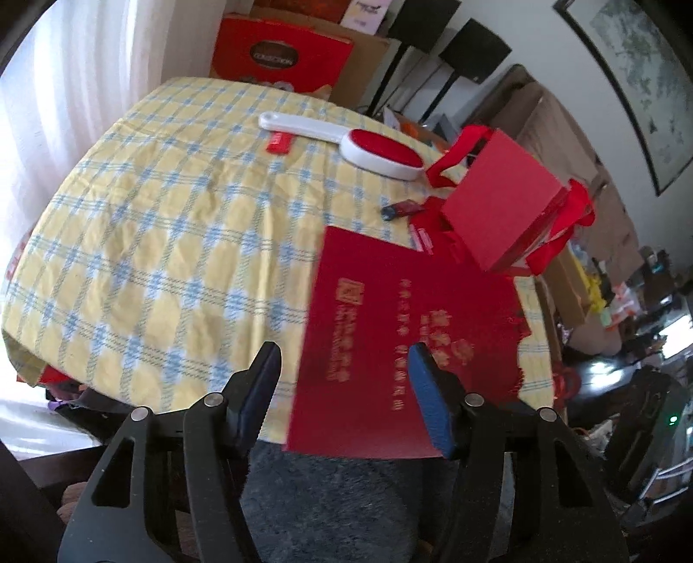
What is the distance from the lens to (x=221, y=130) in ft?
0.757

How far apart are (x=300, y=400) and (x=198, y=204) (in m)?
0.162

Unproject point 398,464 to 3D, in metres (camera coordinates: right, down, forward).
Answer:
(0.046, 0.155, 0.181)

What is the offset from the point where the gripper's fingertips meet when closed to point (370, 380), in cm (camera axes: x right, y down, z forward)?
(1.6, 2.5, 1.7)

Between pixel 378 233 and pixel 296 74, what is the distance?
0.519 meters

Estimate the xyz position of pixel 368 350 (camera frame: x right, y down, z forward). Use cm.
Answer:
(1.5, 4.3, 15.7)

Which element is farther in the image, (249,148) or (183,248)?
(249,148)

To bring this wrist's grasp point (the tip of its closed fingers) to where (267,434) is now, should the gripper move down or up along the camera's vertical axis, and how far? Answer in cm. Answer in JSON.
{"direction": "down", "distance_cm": 5.5}

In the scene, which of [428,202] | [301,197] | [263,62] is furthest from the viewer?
[263,62]

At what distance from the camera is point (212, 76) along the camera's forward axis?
1.475 feet

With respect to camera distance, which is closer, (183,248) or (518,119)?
(183,248)

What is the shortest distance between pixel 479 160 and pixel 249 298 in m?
0.256

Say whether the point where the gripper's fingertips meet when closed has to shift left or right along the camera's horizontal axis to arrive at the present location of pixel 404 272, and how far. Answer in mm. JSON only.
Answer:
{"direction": "right", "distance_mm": 45}

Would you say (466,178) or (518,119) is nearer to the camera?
(466,178)

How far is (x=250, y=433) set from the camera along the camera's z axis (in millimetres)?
68

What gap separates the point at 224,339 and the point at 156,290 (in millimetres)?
58

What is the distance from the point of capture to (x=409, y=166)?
28.3 centimetres

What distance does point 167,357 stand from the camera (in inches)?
5.05

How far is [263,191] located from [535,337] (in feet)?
1.176

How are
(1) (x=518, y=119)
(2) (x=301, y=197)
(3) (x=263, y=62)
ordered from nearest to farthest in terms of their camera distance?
(2) (x=301, y=197) → (3) (x=263, y=62) → (1) (x=518, y=119)

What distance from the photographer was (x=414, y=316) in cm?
17.8

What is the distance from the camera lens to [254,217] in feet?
0.644

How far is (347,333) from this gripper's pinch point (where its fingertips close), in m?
0.029

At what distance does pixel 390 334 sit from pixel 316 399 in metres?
0.062

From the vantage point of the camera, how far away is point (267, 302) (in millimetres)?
169

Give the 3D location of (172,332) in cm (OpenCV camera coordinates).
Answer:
(-10.4, 3.3, 13.6)

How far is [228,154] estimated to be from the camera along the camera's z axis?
0.714 ft
